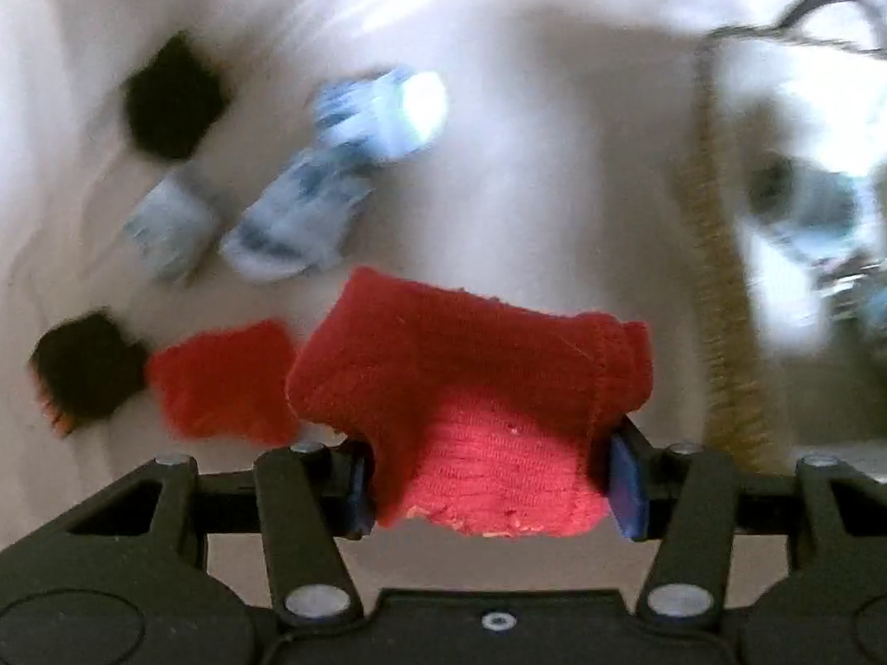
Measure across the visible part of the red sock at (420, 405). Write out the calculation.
True span: about 6.7 cm
Opposite edges: (285, 380), (605, 441)
Apparent span = sqrt((605 - 285)^2 + (441 - 380)^2) = 326 px
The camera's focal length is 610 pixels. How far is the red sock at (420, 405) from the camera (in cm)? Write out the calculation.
Distance from the camera = focal length * true span / apparent span = 610 * 6.7 / 326 = 12.5 cm
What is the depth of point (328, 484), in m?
0.101
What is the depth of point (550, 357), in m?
0.124
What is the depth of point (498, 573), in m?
0.261
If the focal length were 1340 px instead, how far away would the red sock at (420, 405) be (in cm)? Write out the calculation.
Distance from the camera = focal length * true span / apparent span = 1340 * 6.7 / 326 = 27.5 cm
